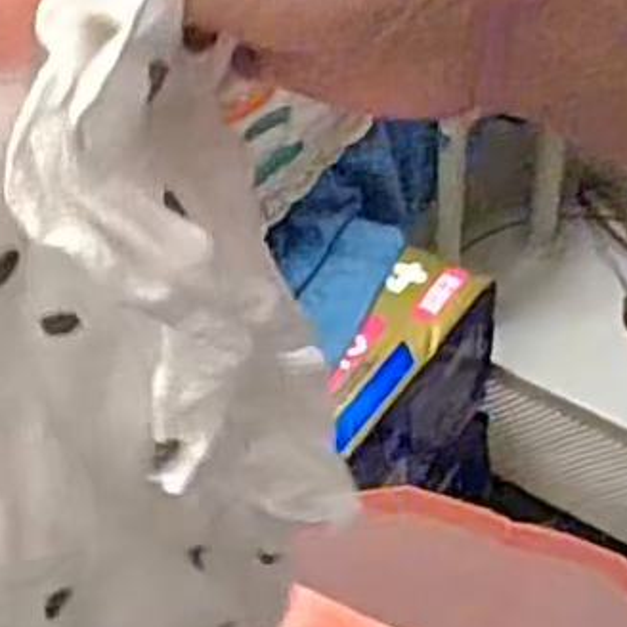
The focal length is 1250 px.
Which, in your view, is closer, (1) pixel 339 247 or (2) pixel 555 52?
(2) pixel 555 52

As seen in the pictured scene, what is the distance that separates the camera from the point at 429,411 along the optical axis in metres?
0.757

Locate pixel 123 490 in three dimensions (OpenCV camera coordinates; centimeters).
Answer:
(-4.4, 4.1, 28.8)

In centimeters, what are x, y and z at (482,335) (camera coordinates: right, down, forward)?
(10.6, 1.4, 78.4)

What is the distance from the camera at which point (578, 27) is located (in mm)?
198

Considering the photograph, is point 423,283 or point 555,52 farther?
point 423,283

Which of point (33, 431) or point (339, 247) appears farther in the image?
point (339, 247)

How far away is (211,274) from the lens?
0.213 m

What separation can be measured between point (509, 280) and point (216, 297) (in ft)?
2.718

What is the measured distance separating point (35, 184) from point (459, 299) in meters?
0.577

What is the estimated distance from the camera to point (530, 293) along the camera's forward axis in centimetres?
101.4

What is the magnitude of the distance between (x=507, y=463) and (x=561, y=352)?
6.50 inches

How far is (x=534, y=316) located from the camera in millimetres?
1023

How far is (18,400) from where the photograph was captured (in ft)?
0.829

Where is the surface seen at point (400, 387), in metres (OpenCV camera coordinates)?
(0.049, 0.042, 0.707)

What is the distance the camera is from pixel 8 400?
0.251 m

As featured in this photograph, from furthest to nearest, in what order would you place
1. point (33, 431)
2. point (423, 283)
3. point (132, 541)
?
point (423, 283)
point (132, 541)
point (33, 431)

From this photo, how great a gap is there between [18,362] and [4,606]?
0.059 metres

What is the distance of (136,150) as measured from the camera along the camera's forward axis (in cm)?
20.5

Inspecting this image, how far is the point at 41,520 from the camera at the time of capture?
268 mm

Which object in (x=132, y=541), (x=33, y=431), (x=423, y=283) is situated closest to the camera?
(x=33, y=431)

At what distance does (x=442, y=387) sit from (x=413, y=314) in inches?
2.17

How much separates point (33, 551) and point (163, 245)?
0.317ft
